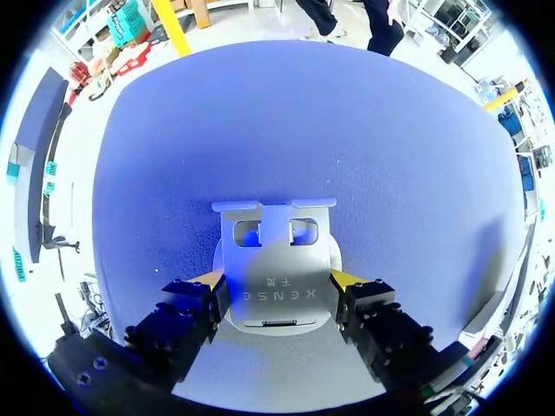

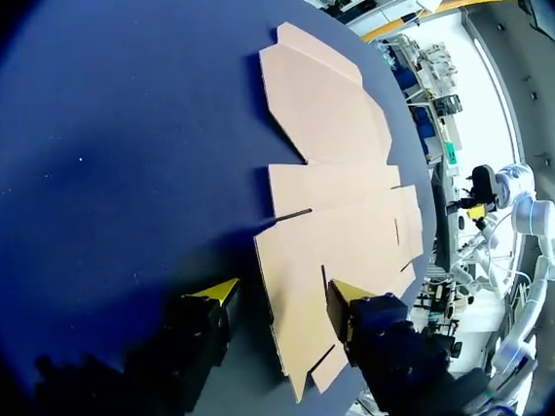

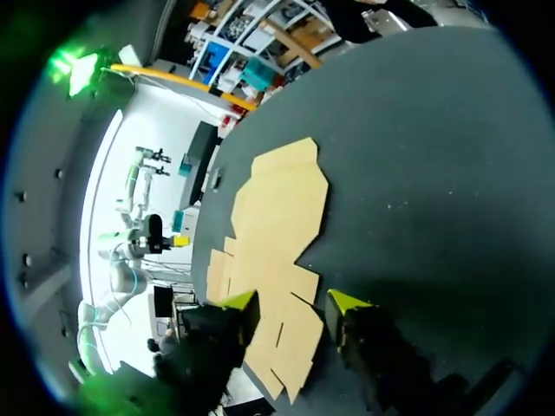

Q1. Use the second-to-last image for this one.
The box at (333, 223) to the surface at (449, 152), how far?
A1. About 450.6 centimeters.

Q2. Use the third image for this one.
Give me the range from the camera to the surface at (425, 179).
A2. About 12.4 centimeters.

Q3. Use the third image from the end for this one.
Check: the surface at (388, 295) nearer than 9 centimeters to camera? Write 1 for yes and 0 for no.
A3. 1

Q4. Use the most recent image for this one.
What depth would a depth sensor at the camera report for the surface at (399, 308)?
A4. About 12.0 centimeters.

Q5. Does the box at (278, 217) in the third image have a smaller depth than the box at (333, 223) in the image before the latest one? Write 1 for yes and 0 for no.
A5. 0

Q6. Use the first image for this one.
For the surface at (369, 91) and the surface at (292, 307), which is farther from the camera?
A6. The surface at (369, 91).

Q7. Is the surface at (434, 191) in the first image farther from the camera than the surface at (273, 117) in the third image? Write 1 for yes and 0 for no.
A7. 0

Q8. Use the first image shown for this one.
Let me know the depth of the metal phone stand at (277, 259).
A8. About 9.7 centimeters.

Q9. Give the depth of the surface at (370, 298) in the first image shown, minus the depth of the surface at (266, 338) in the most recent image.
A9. -17.7 centimeters.

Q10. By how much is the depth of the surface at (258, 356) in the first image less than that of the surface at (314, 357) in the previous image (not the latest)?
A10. 2.4 centimeters.

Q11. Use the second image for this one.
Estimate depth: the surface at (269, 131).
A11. About 14.8 centimeters.

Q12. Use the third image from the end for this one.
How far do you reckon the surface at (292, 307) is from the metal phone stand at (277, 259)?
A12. About 3.1 centimeters.

